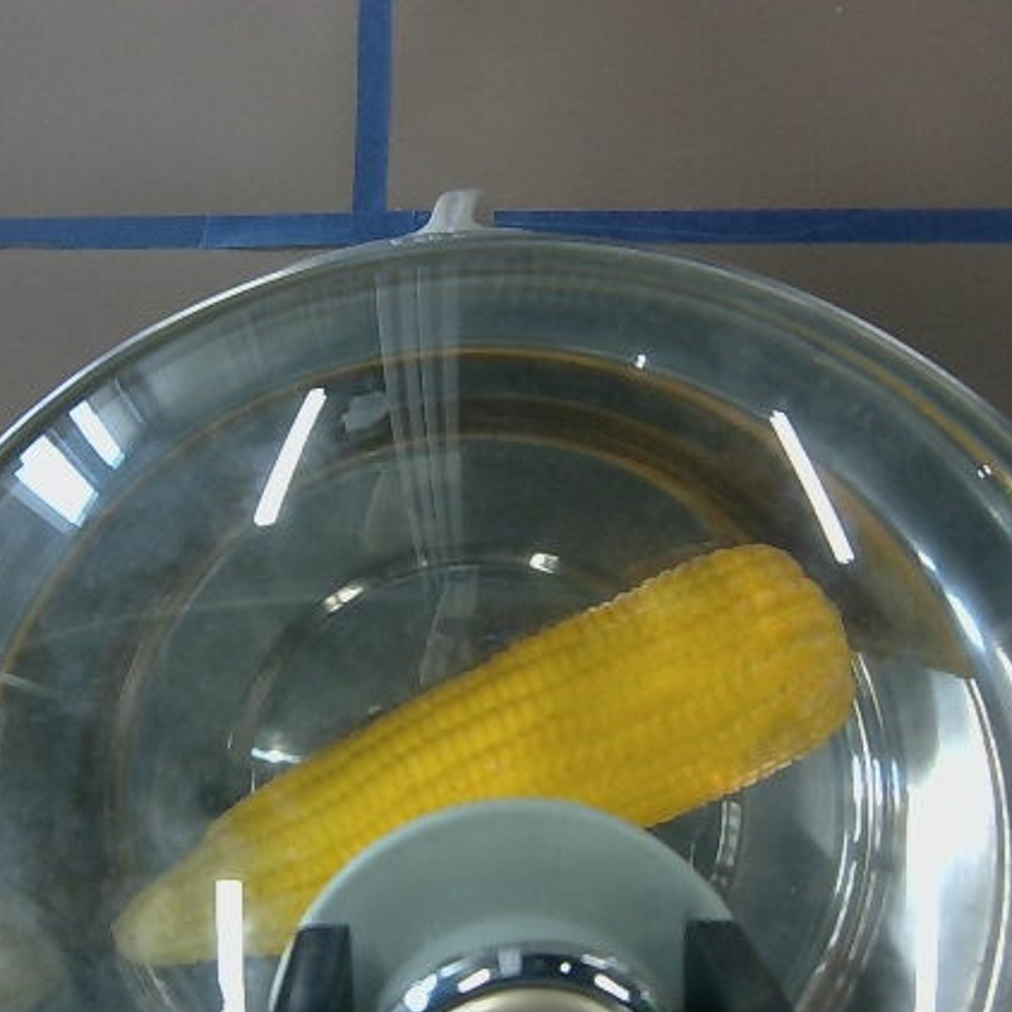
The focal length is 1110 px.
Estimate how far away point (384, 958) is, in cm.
15.0
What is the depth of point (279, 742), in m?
0.290
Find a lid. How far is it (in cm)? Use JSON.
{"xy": [365, 468], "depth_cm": 24.7}
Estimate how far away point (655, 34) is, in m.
0.328
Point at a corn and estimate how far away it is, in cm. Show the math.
Position in the image: (675, 694)
Edges: (126, 956), (835, 616)
Apparent size = √((835 − 126)² + (956 − 616)²) = 786 px
Physical size ≈ 16.8 cm
Depth = focal length × physical size ÷ apparent size = 1110 × 16.8 ÷ 786 = 23.7 cm
